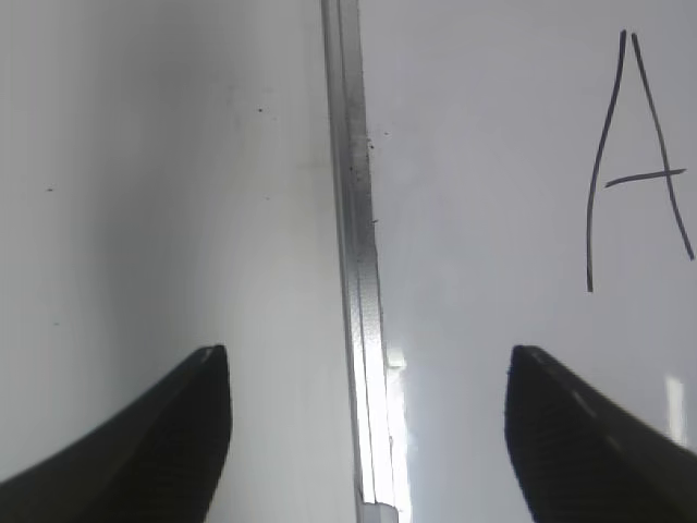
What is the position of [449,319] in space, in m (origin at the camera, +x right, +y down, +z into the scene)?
(0.055, 0.042, 0.294)

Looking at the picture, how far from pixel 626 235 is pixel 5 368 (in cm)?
34.1

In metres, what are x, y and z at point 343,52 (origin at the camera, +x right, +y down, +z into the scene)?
(-0.003, -0.105, 0.295)

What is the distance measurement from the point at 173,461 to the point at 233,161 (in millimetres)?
221

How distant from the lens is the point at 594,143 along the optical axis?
11.91 inches

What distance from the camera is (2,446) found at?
0.915 ft

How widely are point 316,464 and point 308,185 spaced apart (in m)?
0.15

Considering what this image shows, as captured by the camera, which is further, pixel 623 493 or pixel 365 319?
pixel 365 319

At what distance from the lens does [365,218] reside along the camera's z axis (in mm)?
293

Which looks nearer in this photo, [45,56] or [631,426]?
[631,426]

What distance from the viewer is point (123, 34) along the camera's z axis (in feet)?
0.96

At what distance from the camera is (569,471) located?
0.09 m

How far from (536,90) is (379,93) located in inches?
3.47

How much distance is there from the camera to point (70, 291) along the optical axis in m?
0.28

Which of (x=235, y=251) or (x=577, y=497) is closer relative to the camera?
(x=577, y=497)

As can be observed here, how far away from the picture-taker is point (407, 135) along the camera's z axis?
0.970 feet

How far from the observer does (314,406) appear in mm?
291

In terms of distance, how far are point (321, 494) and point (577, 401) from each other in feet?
0.77

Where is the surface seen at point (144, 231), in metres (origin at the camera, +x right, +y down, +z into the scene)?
(-0.109, -0.007, 0.288)

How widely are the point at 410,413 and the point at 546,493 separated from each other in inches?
7.79

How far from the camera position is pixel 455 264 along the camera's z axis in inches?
11.61
